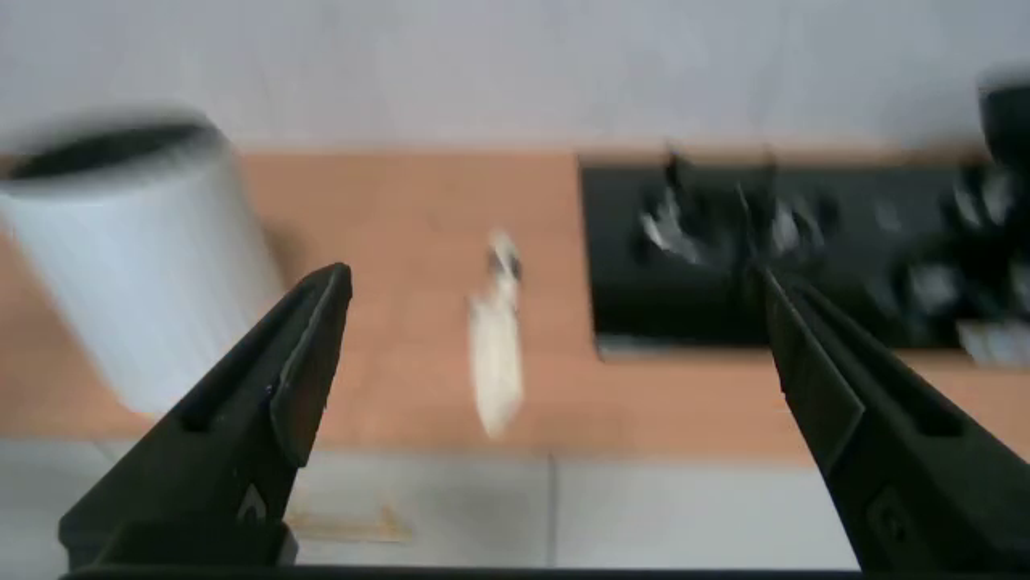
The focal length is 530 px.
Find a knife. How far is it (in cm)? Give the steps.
Location: (494, 348)
Endpoints: (468, 335), (518, 333)
Size in pixels = sqrt((518 - 468)**2 + (335 - 333)**2) = 50 px
True size ~ 4.8 cm
Distance from the camera = focal length * true size / size in pixels = 530 * 4.8 / 50 = 50.9 cm
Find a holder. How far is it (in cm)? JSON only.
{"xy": [139, 256], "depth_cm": 34.6}
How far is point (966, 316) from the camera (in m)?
0.516
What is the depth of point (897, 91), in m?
0.800
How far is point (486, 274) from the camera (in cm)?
59.2
